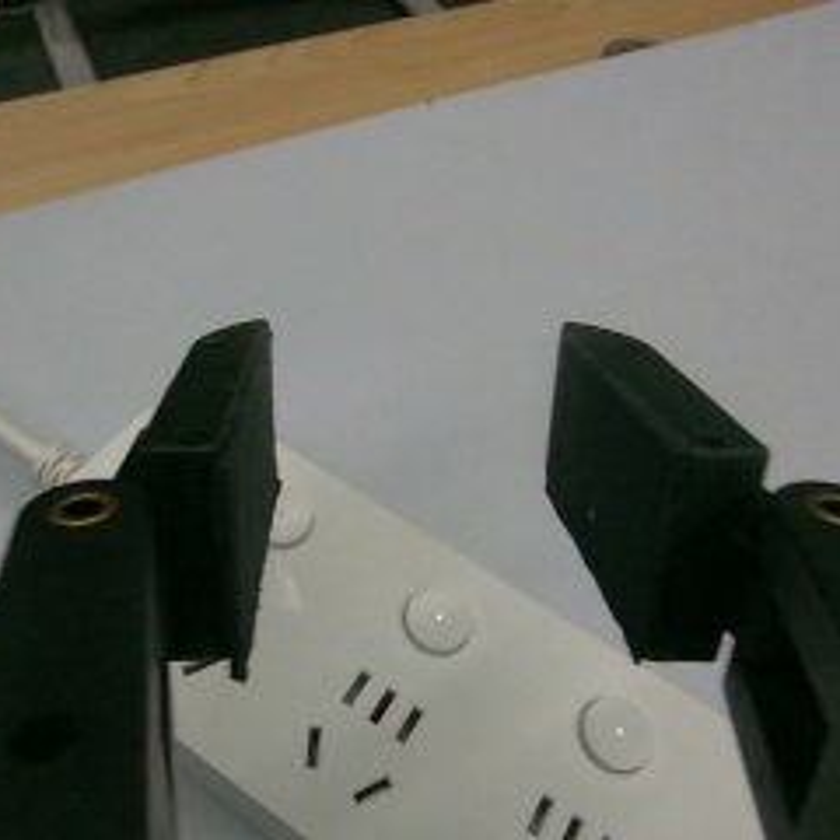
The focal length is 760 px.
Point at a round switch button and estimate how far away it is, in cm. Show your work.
Pixel: (439, 617)
Edges: (404, 621), (470, 621)
Span in the image = 470 − 404 = 66 px
Real span ≈ 1.5 cm
Depth = focal length × real span ÷ span in the image = 760 × 1.5 ÷ 66 = 17.3 cm
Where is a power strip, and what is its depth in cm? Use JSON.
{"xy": [435, 715], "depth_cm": 15.4}
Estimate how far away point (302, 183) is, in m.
0.296
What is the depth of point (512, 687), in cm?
15.9
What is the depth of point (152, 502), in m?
0.080
